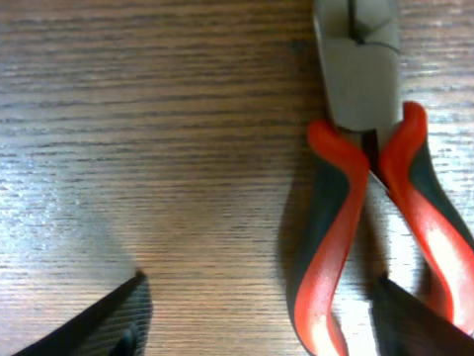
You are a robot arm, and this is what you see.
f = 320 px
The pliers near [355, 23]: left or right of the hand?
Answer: right
